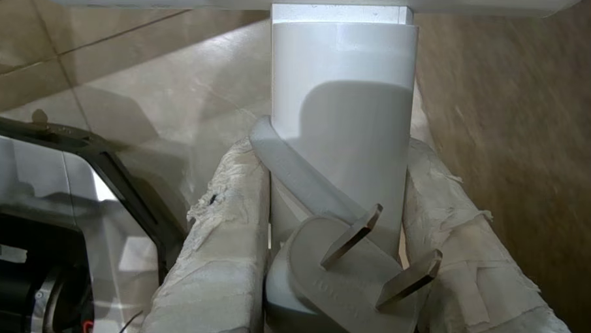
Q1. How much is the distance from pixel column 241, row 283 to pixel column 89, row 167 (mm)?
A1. About 498 mm

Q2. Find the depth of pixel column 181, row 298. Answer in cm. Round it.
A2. About 7 cm

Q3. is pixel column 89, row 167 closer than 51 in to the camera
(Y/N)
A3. Y

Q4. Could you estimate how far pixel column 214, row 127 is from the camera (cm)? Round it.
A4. About 73 cm

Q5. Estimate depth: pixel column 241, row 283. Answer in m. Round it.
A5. About 0.08 m

